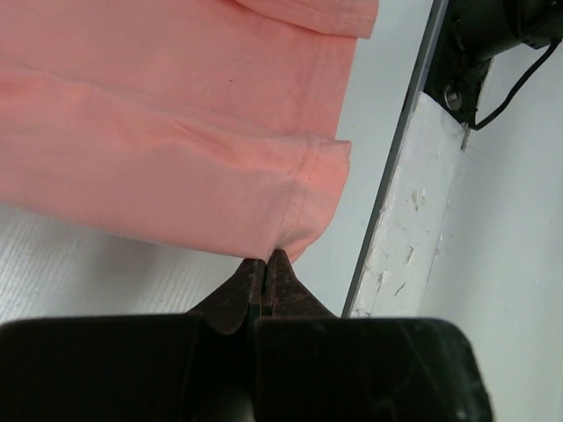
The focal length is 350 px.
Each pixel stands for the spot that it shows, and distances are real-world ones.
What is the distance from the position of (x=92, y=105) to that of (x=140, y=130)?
0.096ft

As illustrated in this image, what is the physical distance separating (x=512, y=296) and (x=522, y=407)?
0.479ft

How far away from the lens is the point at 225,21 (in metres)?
0.23

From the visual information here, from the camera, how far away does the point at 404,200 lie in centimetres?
34.6

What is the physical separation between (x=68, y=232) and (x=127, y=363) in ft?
0.68

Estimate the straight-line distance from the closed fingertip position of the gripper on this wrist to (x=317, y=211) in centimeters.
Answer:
3.1

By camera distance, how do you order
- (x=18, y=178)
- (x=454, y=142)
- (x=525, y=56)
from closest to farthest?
(x=18, y=178) → (x=454, y=142) → (x=525, y=56)

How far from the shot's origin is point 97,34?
0.20 meters

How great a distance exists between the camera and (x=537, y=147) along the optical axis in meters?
0.50

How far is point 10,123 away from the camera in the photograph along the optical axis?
17.2 centimetres

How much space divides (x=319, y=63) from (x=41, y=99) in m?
0.17

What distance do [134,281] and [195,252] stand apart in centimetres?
4.3

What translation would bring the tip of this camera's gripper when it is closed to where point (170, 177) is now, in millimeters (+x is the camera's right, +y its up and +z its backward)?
(-54, 37, -31)

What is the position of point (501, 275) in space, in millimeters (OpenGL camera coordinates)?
(280, -77, -437)

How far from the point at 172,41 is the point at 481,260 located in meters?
0.41

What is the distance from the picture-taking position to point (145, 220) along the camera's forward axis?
175mm

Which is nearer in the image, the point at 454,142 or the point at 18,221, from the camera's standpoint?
the point at 18,221

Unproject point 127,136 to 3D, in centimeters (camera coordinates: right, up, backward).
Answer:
(-8.4, 4.3, -18.4)

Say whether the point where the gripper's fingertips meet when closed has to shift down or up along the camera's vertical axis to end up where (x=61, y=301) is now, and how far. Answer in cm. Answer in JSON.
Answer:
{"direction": "down", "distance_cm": 3.4}

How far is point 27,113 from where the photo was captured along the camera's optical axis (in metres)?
0.17

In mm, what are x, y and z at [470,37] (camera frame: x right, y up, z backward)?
(206, 198, -377)

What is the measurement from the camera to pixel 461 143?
1.315 ft

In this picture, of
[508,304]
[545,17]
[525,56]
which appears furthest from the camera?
[525,56]

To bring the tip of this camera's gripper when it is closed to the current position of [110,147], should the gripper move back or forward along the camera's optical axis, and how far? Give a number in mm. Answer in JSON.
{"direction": "forward", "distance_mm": 32}

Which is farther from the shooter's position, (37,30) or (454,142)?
(454,142)

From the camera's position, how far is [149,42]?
214mm

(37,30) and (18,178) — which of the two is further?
(37,30)
